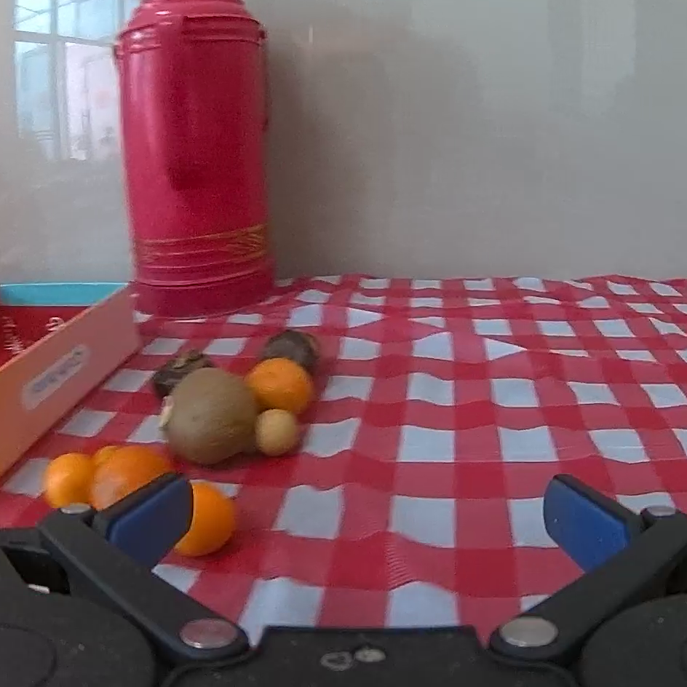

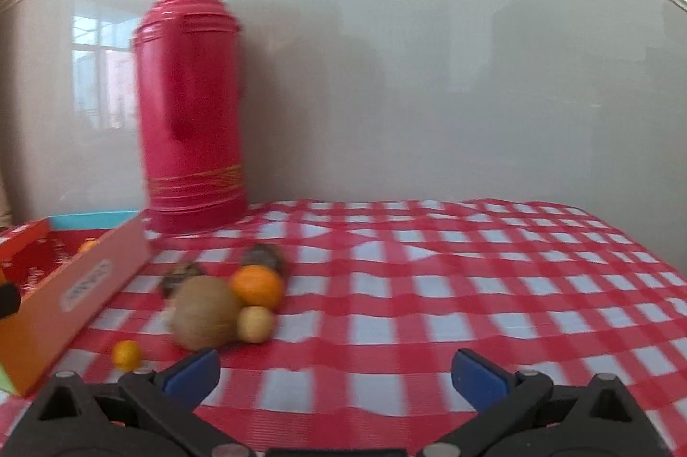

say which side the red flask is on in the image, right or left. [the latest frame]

Left.

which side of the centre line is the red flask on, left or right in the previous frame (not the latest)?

Left.

